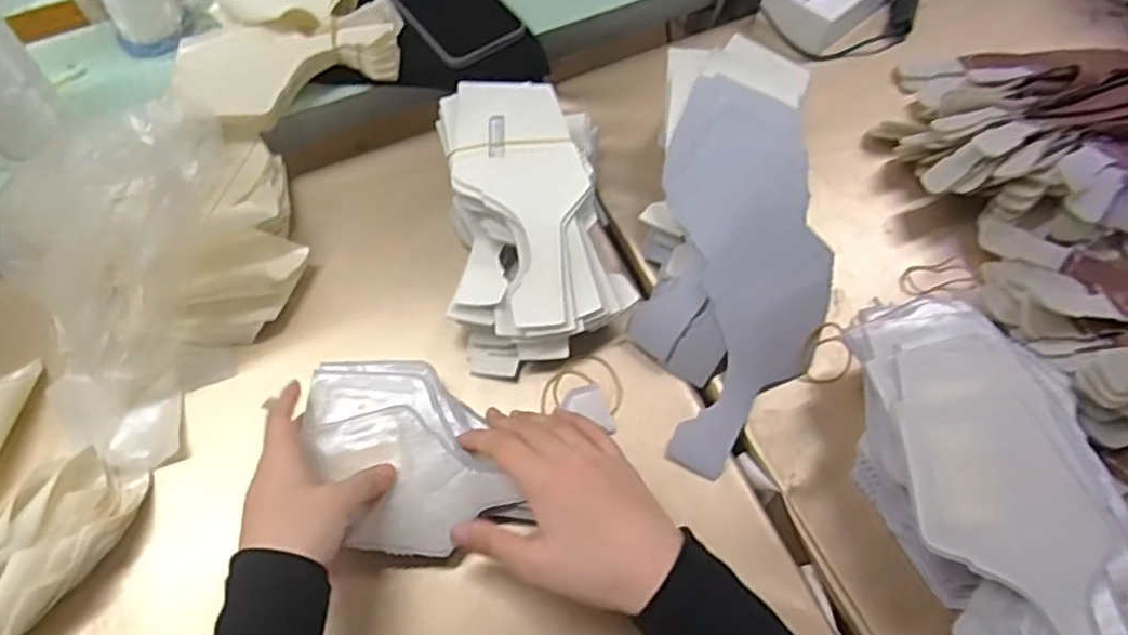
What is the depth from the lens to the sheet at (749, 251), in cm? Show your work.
Edges: (709, 74), (716, 478)
Actual size parallel to the image plane ≈ 27.8 cm
Apparent size = √((716 - 709)² + (478 - 74)²) = 404 px
Focal length ≈ 730 px
Depth = focal length × actual size / apparent size = 730 × 27.8 / 404 = 50.2 cm
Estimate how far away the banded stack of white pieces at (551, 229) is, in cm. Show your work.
Edges: (479, 81), (557, 361)
Actual size parallel to the image plane ≈ 21.1 cm
Apparent size = √((557 - 479)² + (361 - 81)²) = 291 px
Depth = focal length × actual size / apparent size = 730 × 21.1 / 291 = 52.9 cm
